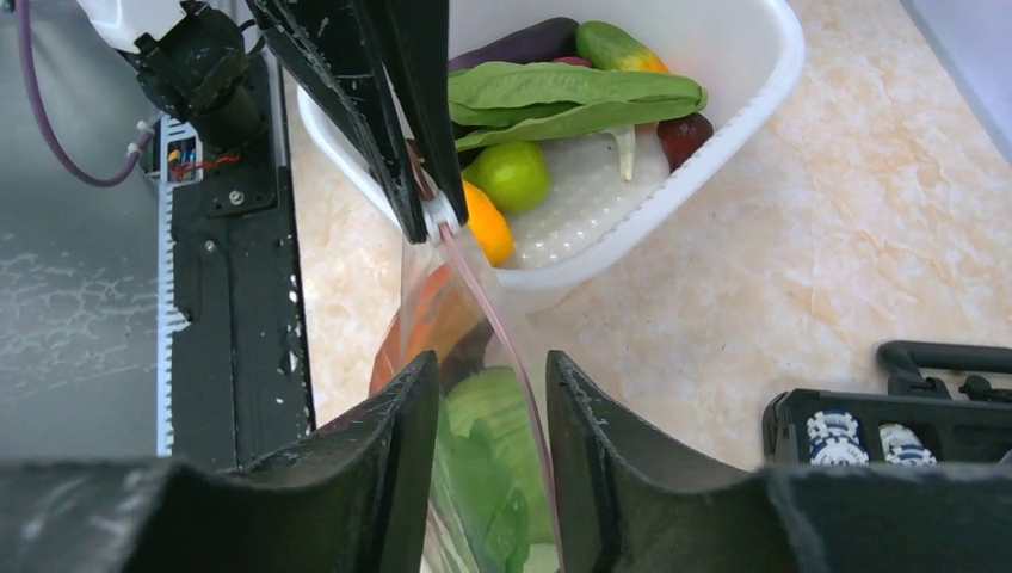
Prompt: Please estimate how far the green round fruit at (507, 172) lies from the green leaf at (592, 118). No need to be exact. Answer in a sentence.
Response: It's about 3 inches.

Prompt: Can you tell whether the green round fruit at (507, 172) is broader than 4 inches?
Response: Nope.

Prompt: Looking at this photo, what's the depth of the green leaf at (592, 118)? No need to be exact. Tell me briefly.
Response: Close to 17 inches.

